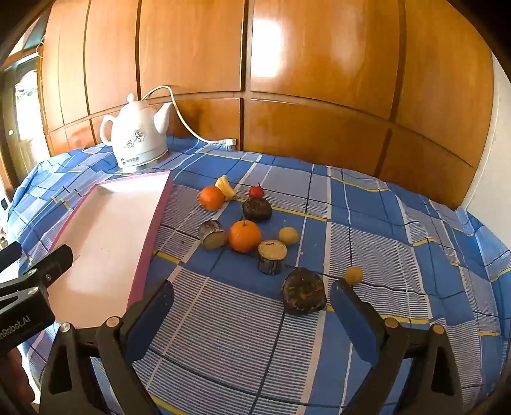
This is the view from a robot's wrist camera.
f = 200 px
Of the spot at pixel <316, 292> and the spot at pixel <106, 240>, the spot at pixel <106, 240> is lower.
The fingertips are 0.08 m off the table.
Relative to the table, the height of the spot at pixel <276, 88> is 0.18 m.
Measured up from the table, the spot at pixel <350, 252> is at 0.00 m.
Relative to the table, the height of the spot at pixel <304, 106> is 0.14 m.
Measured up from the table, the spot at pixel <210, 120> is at 0.07 m.
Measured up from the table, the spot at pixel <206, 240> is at 0.02 m.
